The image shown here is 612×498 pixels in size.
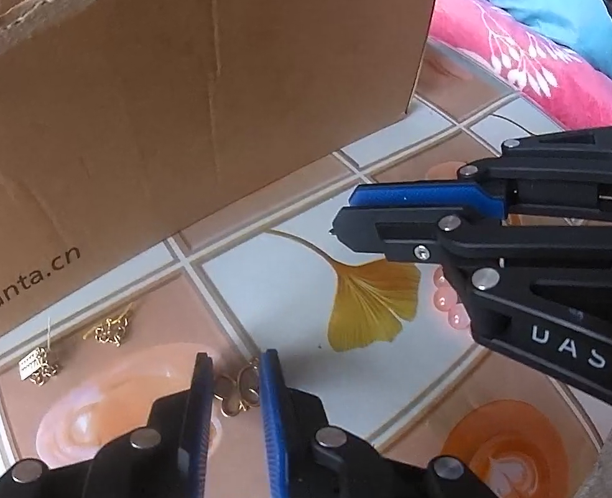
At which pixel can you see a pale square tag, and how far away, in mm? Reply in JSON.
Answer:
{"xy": [36, 368], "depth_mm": 114}

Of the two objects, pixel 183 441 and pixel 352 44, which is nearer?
pixel 183 441

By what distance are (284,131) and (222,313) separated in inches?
3.34

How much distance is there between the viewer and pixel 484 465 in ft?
0.38

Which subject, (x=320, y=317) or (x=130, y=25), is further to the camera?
(x=320, y=317)

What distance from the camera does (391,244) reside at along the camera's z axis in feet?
0.43

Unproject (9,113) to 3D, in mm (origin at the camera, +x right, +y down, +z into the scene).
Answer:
(-77, -39, 75)

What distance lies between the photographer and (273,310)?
0.15 m

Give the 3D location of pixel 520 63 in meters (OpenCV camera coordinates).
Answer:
(0.242, -0.199, 0.333)

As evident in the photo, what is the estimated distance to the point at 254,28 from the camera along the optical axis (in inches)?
4.58

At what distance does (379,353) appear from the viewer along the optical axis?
0.14 meters

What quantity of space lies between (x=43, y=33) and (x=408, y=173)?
18.3 centimetres

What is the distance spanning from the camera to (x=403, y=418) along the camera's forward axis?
12.6 cm

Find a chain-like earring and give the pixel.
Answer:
[107,330]

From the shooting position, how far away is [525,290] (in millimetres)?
79

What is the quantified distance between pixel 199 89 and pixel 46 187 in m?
0.06

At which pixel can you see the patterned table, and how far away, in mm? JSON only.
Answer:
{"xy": [292, 291], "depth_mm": 153}

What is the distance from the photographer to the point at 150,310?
0.14m

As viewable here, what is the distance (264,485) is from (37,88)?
0.14 meters

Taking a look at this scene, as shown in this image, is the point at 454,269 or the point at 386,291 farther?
the point at 386,291

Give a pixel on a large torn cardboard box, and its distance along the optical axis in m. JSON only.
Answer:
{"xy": [118, 155], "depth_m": 0.114}
